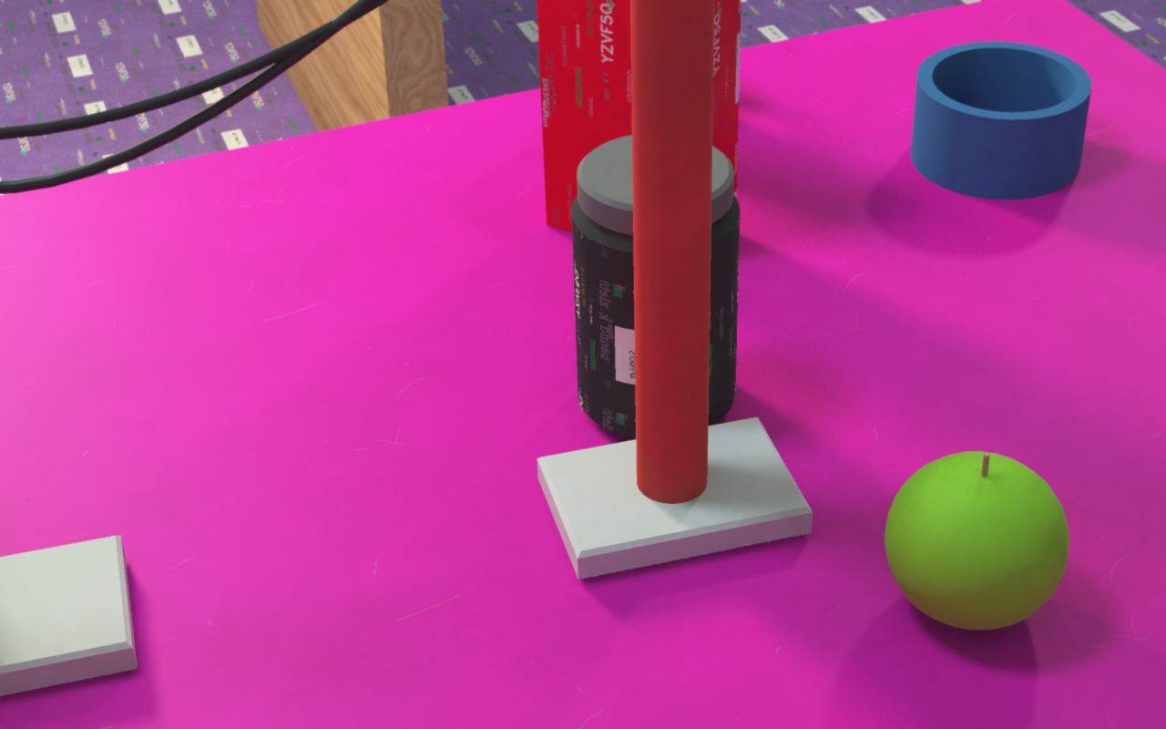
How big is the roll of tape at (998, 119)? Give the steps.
True size ≈ 9.0 cm
Edges: (913, 113), (1085, 127)
Apparent size = √((1085 - 913)² + (127 - 113)²) = 173 px
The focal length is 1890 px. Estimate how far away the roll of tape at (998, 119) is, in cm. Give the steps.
Depth = focal length · true size / apparent size = 1890 · 9.0 / 173 = 98.3 cm
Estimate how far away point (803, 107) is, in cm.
109.2
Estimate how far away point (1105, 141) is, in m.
1.05
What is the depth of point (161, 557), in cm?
78.4
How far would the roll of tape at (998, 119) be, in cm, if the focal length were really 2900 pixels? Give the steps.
Depth = focal length · true size / apparent size = 2900 · 9.0 / 173 = 150.9 cm
